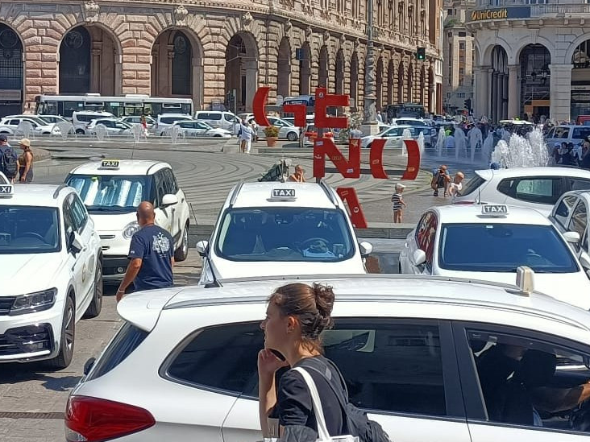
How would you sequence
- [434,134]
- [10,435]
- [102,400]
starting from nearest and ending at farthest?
1. [102,400]
2. [10,435]
3. [434,134]

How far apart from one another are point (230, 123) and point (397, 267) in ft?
133

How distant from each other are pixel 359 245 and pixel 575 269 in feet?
7.24

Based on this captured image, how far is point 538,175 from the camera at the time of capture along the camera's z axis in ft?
56.4

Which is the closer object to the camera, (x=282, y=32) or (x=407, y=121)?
(x=407, y=121)

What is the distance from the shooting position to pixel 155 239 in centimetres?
1052

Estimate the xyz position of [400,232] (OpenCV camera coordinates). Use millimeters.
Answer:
(1862, 185, 19220)

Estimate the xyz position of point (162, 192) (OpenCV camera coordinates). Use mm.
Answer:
(-2011, -434, 16394)

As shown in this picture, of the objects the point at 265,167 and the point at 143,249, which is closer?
the point at 143,249

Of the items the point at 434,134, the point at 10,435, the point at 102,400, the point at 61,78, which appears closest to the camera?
the point at 102,400

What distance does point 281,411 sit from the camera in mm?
3647

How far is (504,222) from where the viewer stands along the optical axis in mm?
11501

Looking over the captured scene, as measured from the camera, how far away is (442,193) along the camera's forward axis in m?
25.2

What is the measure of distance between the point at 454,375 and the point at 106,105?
54.8m

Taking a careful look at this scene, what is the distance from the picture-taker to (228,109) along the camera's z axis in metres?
65.3

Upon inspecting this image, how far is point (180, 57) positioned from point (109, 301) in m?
52.3

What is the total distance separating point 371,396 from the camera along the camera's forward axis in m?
4.83

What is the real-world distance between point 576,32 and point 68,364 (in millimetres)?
54778

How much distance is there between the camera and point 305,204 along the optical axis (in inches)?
461

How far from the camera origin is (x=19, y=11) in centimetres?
5732

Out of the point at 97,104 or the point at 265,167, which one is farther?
the point at 97,104

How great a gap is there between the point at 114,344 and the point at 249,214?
653 centimetres

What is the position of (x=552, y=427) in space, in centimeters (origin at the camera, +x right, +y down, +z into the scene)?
(110, 88, 473)
